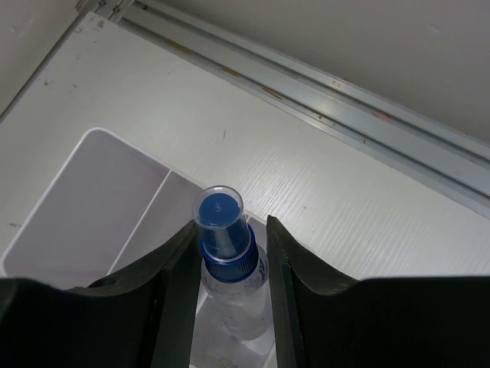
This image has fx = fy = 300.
Right now, the white translucent plastic divided box @ (x=115, y=202) is 3.4 in from the gripper tips.
